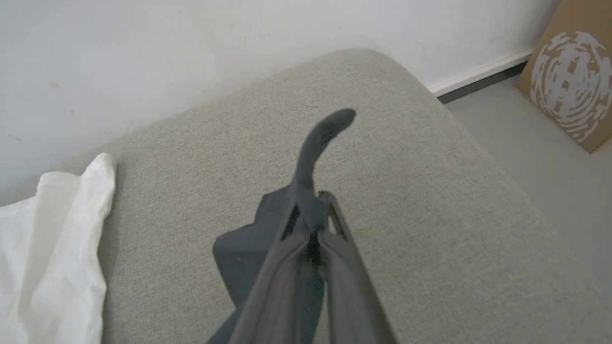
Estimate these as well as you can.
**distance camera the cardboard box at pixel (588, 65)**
18.8 inches

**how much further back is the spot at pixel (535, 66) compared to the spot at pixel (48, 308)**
14.2 inches

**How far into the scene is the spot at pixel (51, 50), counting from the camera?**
13.7 inches

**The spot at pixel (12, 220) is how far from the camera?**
11.9 inches

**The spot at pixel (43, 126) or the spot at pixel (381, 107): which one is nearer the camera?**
The spot at pixel (381, 107)

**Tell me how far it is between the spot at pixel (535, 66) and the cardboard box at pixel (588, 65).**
4.7 inches

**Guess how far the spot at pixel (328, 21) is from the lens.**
17.1 inches

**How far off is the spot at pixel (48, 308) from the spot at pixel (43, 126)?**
13.3 inches

